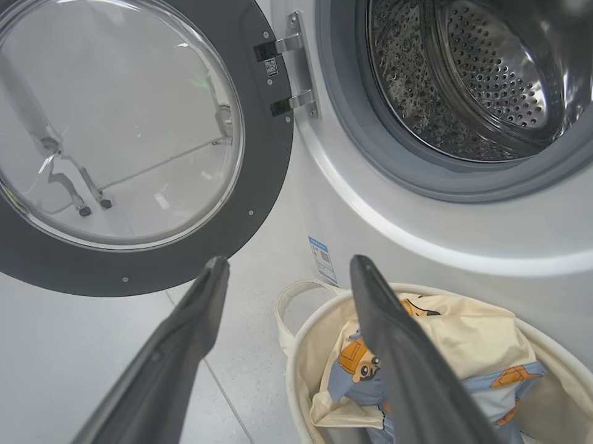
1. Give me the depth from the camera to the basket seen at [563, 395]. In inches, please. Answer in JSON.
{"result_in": 11.3}
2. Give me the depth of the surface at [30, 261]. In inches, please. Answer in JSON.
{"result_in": 13.8}
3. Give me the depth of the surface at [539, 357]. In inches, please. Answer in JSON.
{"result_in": 11.8}
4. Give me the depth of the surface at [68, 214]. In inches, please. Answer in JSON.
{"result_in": 14.1}
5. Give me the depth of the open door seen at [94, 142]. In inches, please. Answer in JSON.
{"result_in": 13.6}
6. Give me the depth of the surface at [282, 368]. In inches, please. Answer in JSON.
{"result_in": 22.9}
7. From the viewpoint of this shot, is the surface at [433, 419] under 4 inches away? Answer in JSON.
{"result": true}
